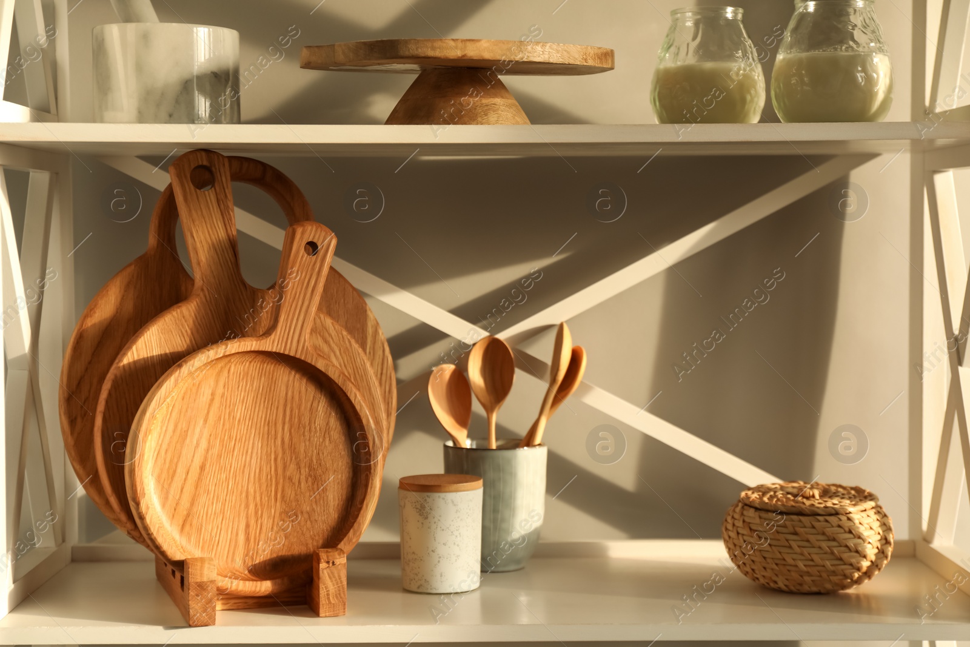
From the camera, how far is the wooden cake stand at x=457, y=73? 1.28 m
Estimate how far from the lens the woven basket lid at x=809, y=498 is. 1.32 m
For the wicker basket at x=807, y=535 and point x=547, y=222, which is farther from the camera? point x=547, y=222
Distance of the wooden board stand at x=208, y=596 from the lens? 1.19 m
